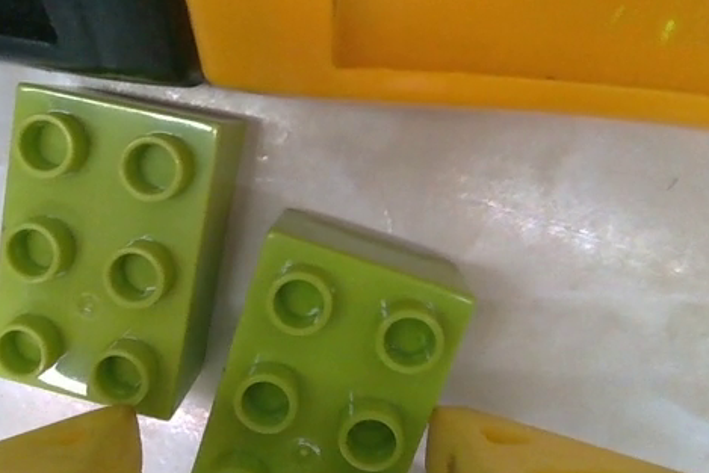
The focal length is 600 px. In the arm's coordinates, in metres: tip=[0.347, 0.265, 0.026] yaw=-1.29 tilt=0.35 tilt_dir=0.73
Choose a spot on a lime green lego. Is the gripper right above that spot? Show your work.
Lime green lego: pixel (121, 183)
Where the gripper would land: (285, 436)
Error right in the picture ≈ -0.024 m
Error up in the picture ≈ 0.040 m
Picture right, in the arm's axes = (cos(yaw), sin(yaw)) = (cos(-1.29), sin(-1.29)) = (0.277, -0.961)
Picture up, in the arm's axes = (-sin(yaw), cos(yaw)) = (0.961, 0.277)
Move = error right * picture right + error up * picture up = -0.024 * (0.277, -0.961) + 0.040 * (0.961, 0.277) = (0.032, 0.034) m
Target = tip + move = (0.347, 0.265) + (0.032, 0.034) = (0.379, 0.299) m
Length of the move = sqrt(0.032^2 + 0.034^2) = 0.047 m
Lined up (within 0.02 m)? 0.047 >= 0.02, so no
